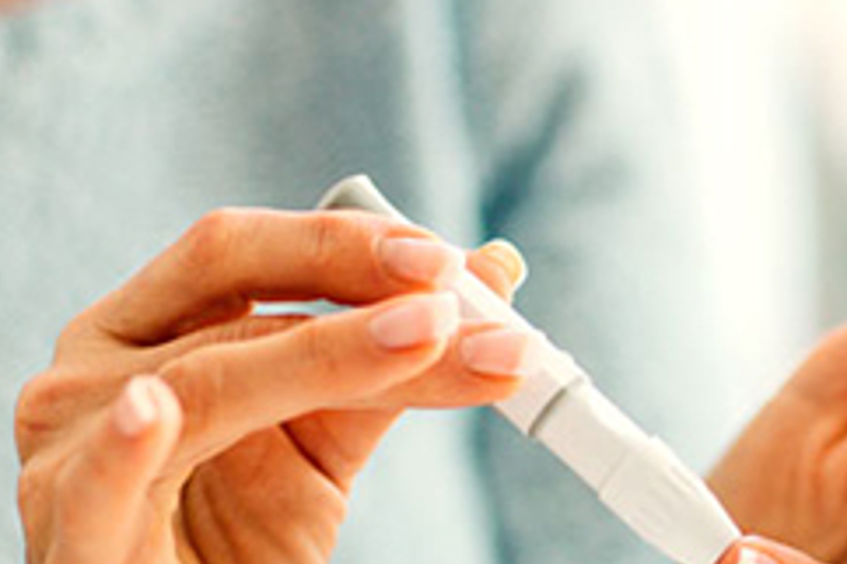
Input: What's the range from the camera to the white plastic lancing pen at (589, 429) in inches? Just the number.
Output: 24.5
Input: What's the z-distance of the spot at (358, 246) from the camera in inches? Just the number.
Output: 23.9
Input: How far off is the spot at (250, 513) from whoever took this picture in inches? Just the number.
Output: 26.1
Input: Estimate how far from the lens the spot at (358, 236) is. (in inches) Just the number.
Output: 23.9
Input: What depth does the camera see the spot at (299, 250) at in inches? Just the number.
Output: 24.0
